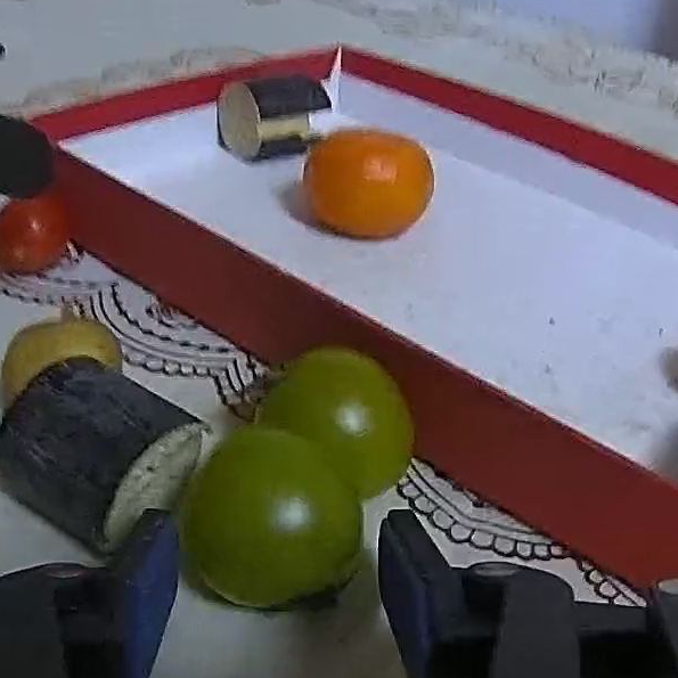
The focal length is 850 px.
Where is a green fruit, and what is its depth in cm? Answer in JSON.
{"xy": [272, 525], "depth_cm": 14.9}
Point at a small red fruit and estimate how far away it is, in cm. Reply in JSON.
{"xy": [32, 233], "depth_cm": 25.6}
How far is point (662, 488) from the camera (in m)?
0.156
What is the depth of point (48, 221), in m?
0.259
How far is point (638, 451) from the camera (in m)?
0.216
